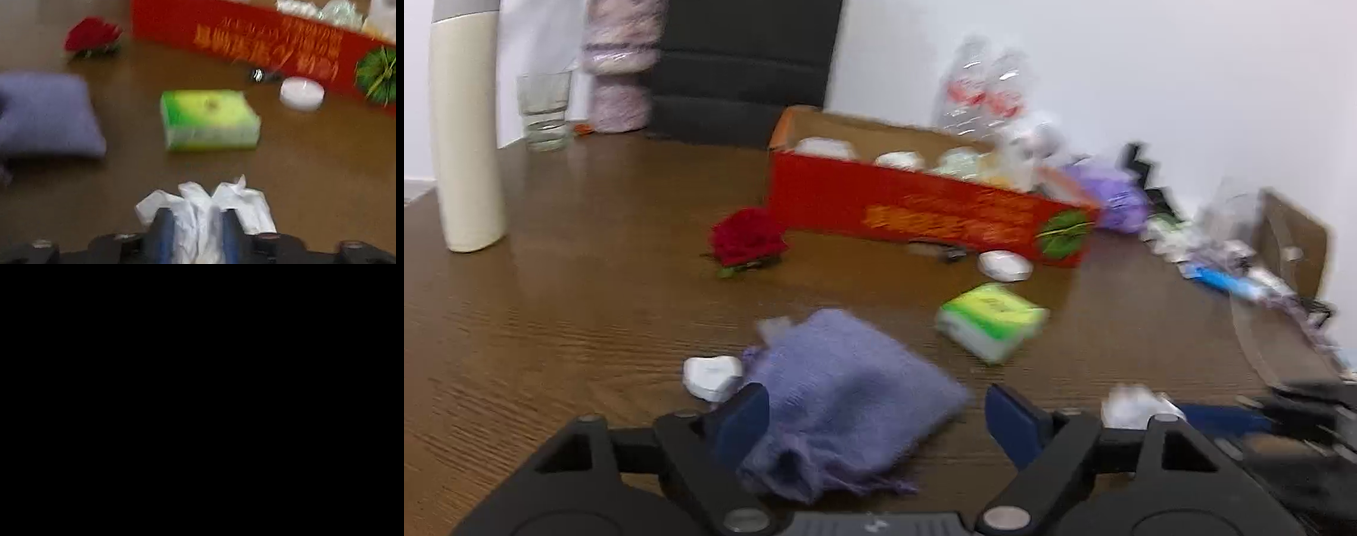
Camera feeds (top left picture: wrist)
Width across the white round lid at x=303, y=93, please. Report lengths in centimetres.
4.0
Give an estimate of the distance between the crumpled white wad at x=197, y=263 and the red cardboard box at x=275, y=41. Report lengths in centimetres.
27.9
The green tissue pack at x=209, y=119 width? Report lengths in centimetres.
6.9
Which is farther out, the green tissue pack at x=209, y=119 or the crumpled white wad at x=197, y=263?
green tissue pack
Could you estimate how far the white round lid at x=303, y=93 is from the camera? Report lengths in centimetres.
33.7
